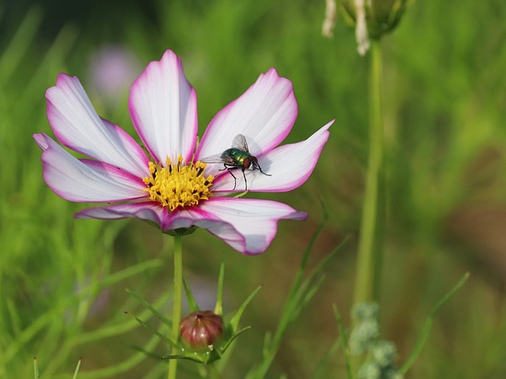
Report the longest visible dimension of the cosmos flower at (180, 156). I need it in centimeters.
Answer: 5.8 cm
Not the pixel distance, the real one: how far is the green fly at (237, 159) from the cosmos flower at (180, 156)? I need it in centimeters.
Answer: 1.5 cm
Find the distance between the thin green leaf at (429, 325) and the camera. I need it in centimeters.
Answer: 27.4 cm
